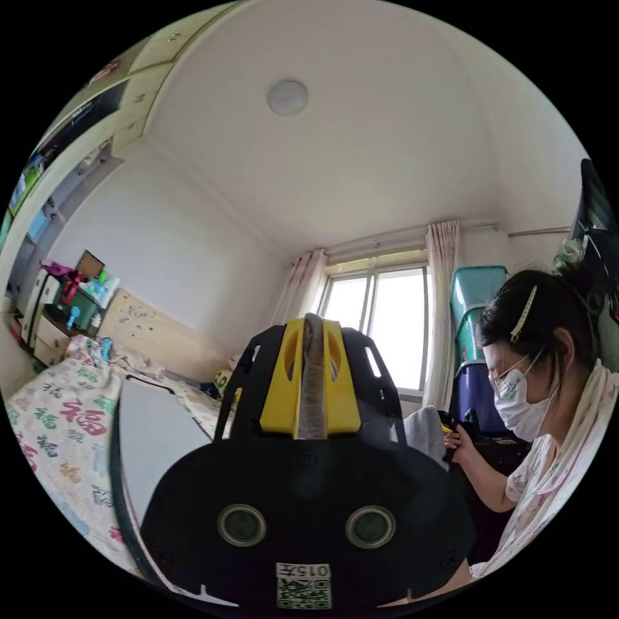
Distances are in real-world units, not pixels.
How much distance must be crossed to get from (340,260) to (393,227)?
111.6 centimetres

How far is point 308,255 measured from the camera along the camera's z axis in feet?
11.69

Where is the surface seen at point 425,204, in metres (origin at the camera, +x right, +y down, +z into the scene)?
(1.637, -1.652, 2.049)

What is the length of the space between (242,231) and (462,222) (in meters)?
3.81

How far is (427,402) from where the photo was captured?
4.292 feet

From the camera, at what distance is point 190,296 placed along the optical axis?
7.811ft

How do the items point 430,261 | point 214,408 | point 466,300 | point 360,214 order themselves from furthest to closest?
point 360,214 → point 430,261 → point 214,408 → point 466,300

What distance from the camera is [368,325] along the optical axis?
2.59m

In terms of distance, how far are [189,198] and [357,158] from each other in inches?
106.50

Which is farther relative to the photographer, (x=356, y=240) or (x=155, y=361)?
(x=356, y=240)

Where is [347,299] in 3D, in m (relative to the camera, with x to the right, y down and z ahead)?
(0.592, -0.304, 3.079)

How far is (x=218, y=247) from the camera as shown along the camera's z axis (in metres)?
2.72

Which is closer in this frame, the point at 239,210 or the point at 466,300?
the point at 466,300

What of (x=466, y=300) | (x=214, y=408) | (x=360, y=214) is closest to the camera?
(x=466, y=300)

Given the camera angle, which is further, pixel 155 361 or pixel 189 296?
pixel 189 296

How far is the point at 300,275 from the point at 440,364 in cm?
272.2

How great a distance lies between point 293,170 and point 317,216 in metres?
0.90

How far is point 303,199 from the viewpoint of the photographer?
2.54 meters

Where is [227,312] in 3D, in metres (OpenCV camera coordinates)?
(-1.431, -0.080, 2.842)

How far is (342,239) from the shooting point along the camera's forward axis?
10.399ft

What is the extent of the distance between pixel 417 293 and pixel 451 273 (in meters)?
0.69

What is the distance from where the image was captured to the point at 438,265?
1.86 metres

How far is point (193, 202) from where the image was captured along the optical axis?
2313mm
